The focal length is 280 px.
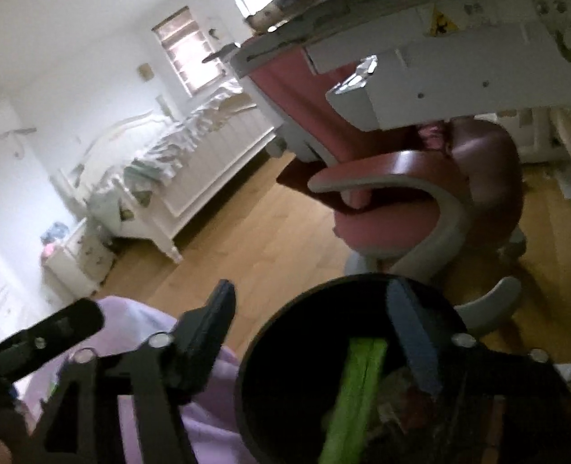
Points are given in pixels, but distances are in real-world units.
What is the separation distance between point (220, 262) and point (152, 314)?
1155 millimetres

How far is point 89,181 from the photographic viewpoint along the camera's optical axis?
287.8 cm

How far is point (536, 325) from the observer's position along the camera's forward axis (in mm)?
464

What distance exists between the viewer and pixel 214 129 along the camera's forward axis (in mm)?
1967

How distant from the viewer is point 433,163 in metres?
0.279

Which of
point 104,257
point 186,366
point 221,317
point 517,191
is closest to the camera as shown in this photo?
point 186,366

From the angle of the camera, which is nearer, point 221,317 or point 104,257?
point 221,317

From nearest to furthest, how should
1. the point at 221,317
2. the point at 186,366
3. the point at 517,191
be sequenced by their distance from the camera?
the point at 186,366
the point at 221,317
the point at 517,191

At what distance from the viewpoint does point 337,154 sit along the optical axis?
0.397 metres

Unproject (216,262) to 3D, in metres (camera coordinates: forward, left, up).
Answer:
(1.541, 0.391, -0.176)

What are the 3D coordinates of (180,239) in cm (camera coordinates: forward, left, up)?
(205.7, 81.1, -6.7)

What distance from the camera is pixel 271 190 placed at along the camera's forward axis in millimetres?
1904

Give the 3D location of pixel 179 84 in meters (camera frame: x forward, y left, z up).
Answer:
(3.661, 1.691, 2.234)

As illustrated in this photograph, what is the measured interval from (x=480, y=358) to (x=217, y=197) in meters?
2.400

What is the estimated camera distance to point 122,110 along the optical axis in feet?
10.435

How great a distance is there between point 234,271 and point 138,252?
154.6cm

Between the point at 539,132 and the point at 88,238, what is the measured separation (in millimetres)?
3594

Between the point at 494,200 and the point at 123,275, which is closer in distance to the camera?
the point at 494,200

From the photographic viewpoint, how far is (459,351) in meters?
0.065

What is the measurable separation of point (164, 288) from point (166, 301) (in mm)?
152

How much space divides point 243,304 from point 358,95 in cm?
105.4

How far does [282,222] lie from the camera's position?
151.7 cm

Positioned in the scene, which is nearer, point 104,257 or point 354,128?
point 354,128
